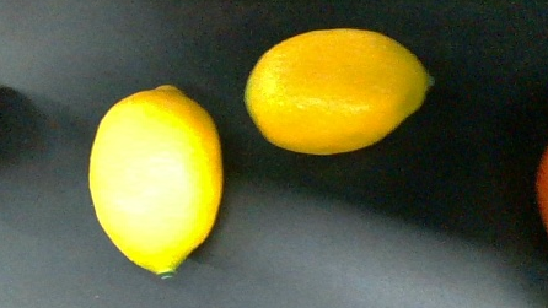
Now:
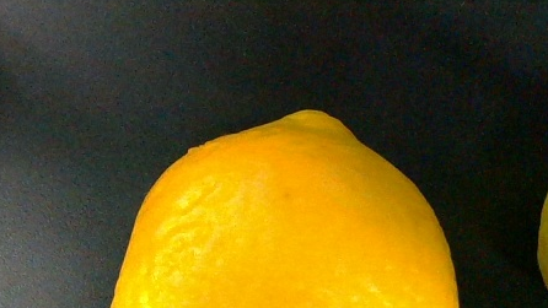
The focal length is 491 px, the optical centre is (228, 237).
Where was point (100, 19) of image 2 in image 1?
[78, 80]
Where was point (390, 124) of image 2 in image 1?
[216, 89]
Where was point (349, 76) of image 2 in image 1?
[193, 72]
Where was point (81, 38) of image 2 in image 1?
[72, 91]
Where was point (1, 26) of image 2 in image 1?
[38, 95]
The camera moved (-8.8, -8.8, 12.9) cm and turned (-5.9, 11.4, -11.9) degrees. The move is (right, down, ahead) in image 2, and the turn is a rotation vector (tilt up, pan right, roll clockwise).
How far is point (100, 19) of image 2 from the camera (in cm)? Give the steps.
In image 1: (78, 80)
Lens distortion: small
With the camera's turn undone = (78, 80) rotated by (5.9, -11.4, 11.9) degrees = (1, -36)
Disparity in x = 1 - 100 = -99 px
Pixels from centre = 1 - 228 = -227 px
Depth = (focal length * move right - pixels from centre * move ahead) / disparity = (491 * (-8.8) - (-227) * 12.9) / (-99) = (-4320.8 - (-2928.3)) / (-99) = -1392.5 / (-99) = 14.1 cm
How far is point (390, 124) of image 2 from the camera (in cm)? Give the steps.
In image 1: (216, 89)
Lens distortion: small
With the camera's turn undone = (216, 89) rotated by (5.9, -11.4, 11.9) degrees = (153, 19)
Disparity in x = 153 - 390 = -237 px
Pixels from centre = 153 - 228 = -75 px
Depth = (focal length * move right - pixels from centre * move ahead) / disparity = (491 * (-8.8) - (-75) * 12.9) / (-237) = (-4320.8 - (-967.5)) / (-237) = -3353.3 / (-237) = 14.1 cm
